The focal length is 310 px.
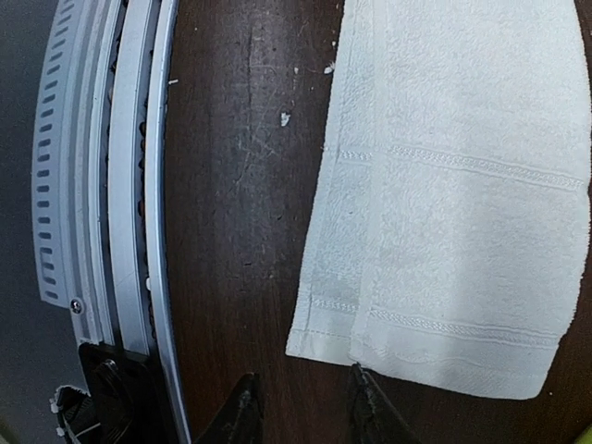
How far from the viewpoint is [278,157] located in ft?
0.47

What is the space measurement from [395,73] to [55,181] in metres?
0.22

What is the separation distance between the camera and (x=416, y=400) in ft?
0.46

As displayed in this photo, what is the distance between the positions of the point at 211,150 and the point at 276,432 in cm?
16.3

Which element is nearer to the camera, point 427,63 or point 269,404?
point 427,63

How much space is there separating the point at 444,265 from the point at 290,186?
8.0cm

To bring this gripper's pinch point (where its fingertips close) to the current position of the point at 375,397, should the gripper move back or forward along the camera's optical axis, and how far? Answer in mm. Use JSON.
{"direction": "back", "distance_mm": 19}

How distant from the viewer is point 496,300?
129 millimetres

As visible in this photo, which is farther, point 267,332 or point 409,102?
point 267,332

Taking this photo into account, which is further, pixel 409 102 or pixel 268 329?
pixel 268 329

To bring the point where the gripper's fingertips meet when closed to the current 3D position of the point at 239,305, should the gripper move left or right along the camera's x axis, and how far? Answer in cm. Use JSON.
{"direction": "left", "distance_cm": 3.3}

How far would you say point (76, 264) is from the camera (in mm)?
169

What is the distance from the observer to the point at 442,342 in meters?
0.14

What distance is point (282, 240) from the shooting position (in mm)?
146

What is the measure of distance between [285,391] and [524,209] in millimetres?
154

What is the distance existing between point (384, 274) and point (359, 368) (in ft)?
0.16

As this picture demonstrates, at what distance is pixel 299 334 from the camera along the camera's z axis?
0.15 meters

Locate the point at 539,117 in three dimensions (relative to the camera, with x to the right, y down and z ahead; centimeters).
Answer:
(11.8, -5.0, 11.8)

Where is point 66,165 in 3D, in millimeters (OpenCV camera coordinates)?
(-155, -36, 166)

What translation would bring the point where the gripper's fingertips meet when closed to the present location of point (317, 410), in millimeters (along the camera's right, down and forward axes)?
(8, 49, 58)

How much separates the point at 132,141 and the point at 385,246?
5.76 inches

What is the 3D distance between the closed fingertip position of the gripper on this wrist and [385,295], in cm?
6.3

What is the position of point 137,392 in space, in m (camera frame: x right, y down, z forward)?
(-0.107, 0.113, 0.165)

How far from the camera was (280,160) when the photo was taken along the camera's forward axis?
0.14m

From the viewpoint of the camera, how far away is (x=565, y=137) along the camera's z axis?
116 millimetres
